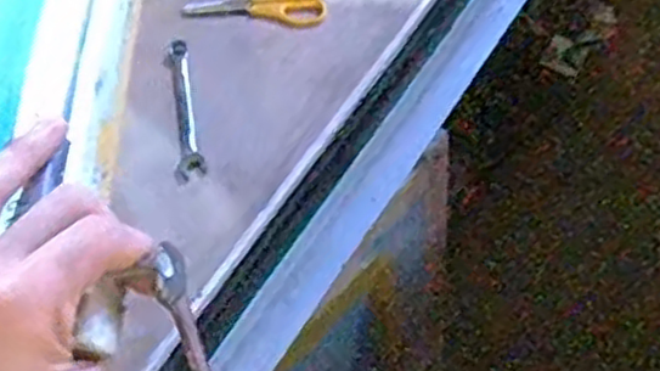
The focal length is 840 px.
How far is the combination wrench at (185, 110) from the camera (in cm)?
74.3
